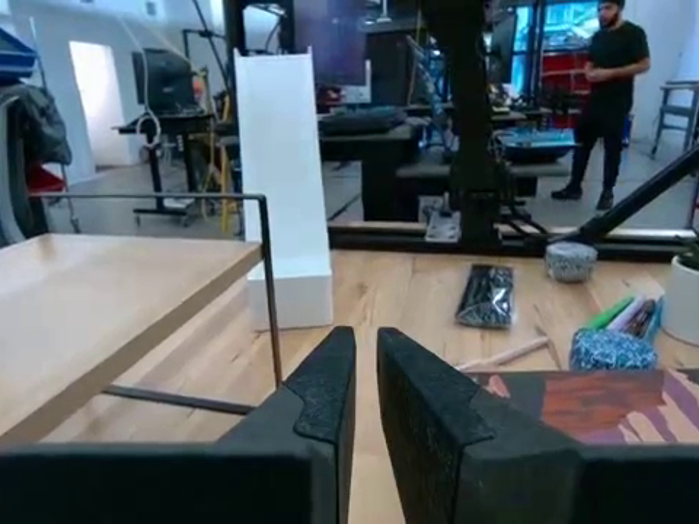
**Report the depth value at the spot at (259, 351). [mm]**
Somewhere near 483 mm.

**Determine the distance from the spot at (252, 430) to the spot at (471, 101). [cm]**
I get 63.6 cm.

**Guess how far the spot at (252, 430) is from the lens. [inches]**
Around 2.4 in.

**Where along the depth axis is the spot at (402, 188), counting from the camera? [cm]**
106.4 cm from the camera.

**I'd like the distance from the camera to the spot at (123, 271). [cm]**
That's 28.5 cm.

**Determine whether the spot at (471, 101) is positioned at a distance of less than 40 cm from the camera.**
No

